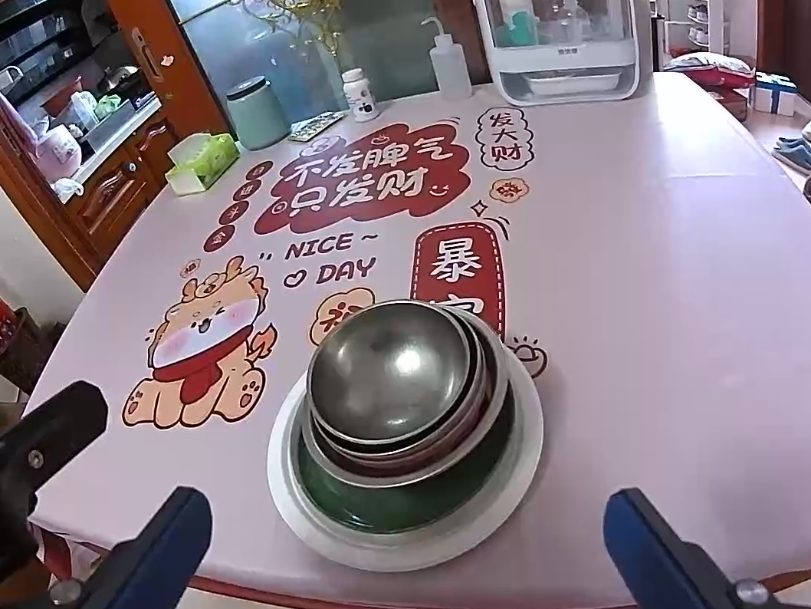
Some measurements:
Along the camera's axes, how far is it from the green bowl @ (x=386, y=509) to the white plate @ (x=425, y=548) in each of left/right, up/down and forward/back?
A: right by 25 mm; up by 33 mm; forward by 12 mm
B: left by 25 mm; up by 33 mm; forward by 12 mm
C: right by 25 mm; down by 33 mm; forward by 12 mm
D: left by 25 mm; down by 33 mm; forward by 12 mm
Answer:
C
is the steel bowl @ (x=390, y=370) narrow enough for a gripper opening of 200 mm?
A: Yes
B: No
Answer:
A
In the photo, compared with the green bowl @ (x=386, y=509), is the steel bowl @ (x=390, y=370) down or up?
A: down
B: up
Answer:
B
